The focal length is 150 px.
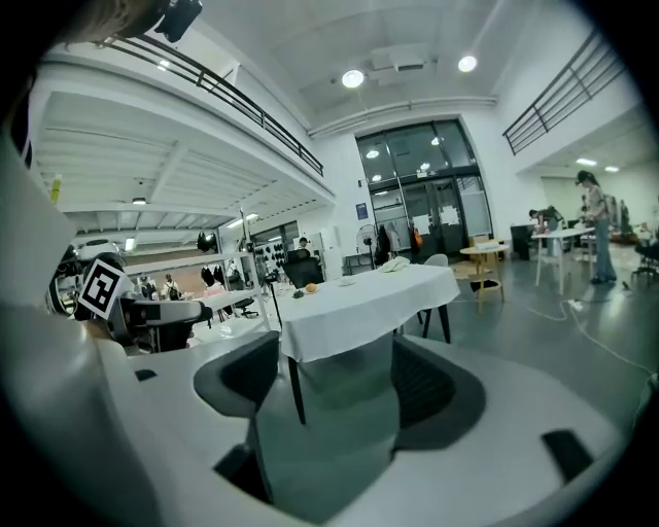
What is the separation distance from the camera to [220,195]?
8.881ft

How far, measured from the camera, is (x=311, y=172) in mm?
2968

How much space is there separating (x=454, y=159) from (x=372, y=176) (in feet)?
8.604

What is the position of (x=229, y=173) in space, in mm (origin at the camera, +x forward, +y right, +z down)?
(2154, -1733, -1492)

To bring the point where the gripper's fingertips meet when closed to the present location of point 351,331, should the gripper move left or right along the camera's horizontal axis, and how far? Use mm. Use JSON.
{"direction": "right", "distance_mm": 105}

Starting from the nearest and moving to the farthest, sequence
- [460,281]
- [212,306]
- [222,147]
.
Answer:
[212,306] < [222,147] < [460,281]

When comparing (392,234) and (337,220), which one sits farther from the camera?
(337,220)

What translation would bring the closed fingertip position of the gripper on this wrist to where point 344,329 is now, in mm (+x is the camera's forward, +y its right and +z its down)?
(590, 70, 273)

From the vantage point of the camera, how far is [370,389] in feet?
2.965

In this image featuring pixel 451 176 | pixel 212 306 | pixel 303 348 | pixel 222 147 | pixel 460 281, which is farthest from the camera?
pixel 451 176

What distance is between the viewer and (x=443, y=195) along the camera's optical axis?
12.030 feet

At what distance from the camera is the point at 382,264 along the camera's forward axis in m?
4.139

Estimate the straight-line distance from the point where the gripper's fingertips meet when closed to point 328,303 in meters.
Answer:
0.724

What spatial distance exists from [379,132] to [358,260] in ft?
13.793

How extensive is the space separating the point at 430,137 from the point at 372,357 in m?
5.844

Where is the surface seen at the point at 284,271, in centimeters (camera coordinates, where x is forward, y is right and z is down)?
(179.9, -55.1, 12.1)

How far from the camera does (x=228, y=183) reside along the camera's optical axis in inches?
95.99

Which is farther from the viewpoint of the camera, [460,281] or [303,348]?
[460,281]

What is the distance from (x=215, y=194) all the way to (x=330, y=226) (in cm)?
293.4

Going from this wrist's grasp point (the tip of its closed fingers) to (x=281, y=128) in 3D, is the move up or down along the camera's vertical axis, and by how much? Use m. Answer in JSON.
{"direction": "up", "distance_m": 2.757}

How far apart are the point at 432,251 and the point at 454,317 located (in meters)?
3.044

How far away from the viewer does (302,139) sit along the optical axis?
3.639m

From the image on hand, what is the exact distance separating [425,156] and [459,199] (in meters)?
1.588

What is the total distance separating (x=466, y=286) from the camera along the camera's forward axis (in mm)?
2096

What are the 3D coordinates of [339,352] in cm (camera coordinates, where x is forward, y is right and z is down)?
(66.9, 3.9, 43.1)

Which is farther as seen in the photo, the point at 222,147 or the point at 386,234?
the point at 386,234

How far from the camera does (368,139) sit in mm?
4166
